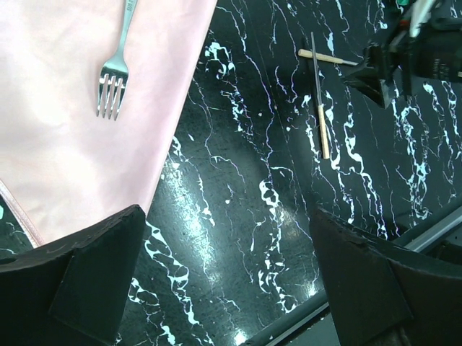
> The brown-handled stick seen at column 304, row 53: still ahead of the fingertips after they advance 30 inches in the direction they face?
No.
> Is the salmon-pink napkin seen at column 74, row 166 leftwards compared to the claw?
Yes.
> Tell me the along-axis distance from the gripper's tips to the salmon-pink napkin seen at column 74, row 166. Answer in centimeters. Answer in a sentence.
In the gripper's forward direction, the gap from the tips to the salmon-pink napkin seen at column 74, row 166 measures 12 centimeters.
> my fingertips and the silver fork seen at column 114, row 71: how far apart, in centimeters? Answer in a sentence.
From the fingertips, the distance to the silver fork seen at column 114, row 71 comes to 23 centimeters.
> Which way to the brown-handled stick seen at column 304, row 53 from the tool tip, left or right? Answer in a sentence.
From the hand's current position, the brown-handled stick seen at column 304, row 53 is to the right.
